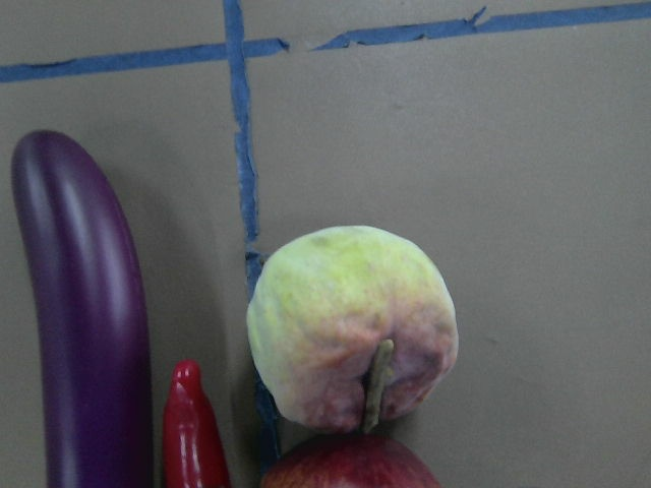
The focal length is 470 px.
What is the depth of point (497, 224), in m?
0.235
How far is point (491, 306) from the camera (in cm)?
22.8
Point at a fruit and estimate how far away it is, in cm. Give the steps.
Location: (344, 289)
Endpoints: (253, 358), (448, 293)
Span in pixels = √((448 − 253)² + (358 − 293)²) = 206 px
Actual span ≈ 7.5 cm
Distance from the camera = focal length × actual span / span in pixels = 470 × 7.5 / 206 = 17.1 cm
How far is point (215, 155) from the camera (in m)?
0.241
